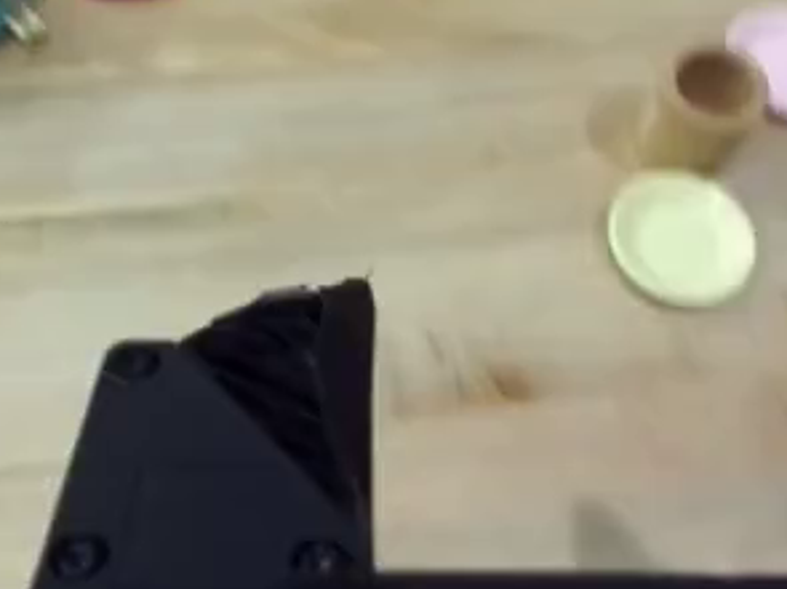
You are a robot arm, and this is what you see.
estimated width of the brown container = 5.3 cm
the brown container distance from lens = 54.0 cm
